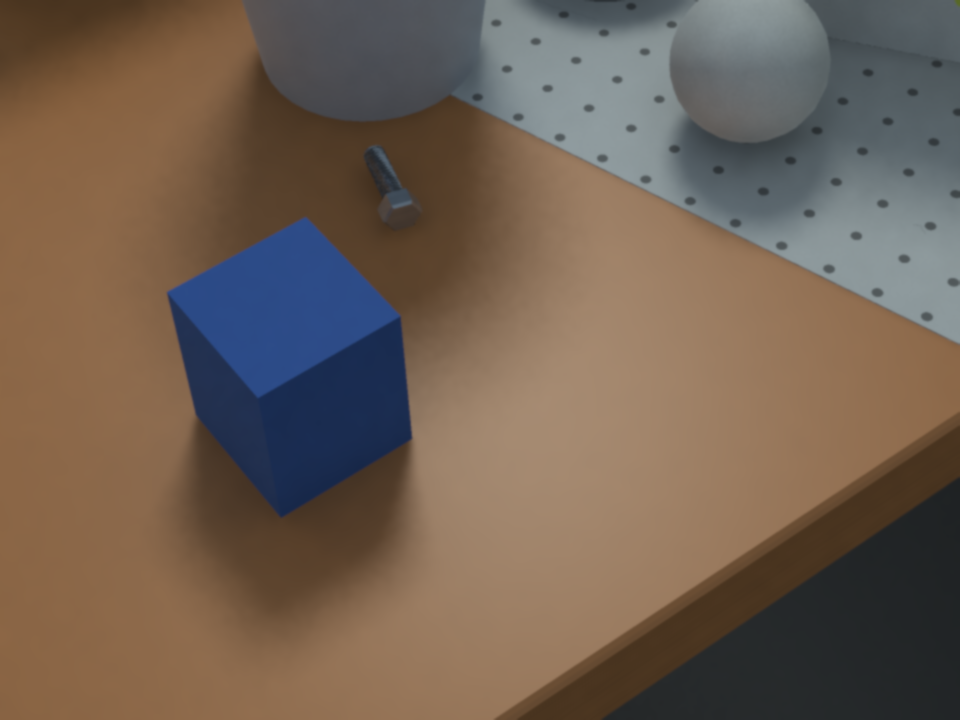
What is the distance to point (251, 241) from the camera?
0.499 meters

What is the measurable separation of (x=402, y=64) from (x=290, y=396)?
0.126 meters

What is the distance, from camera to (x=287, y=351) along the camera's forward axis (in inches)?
16.43

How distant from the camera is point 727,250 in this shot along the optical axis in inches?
19.36

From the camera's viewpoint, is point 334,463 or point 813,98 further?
point 813,98

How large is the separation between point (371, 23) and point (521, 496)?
0.428ft

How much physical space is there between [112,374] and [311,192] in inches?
2.95

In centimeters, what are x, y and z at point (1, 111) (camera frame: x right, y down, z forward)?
(-13.1, -6.8, 53.2)

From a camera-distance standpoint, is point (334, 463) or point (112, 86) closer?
point (334, 463)

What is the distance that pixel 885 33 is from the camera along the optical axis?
531 millimetres

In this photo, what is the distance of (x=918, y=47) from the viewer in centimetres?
53.1

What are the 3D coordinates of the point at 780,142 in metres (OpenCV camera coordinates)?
(0.080, -0.058, 0.515)

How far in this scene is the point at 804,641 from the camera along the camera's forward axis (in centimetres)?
150.7

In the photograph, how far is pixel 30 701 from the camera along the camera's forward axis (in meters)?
0.416

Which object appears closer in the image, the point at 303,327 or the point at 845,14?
the point at 303,327

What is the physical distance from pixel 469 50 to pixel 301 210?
0.216ft

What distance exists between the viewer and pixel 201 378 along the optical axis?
0.441m
